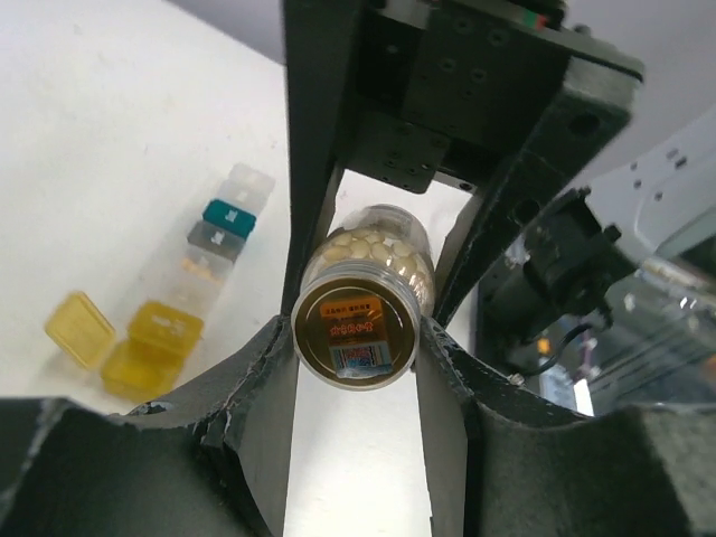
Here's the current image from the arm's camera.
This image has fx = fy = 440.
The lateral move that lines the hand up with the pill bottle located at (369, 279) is 0.003 m right.
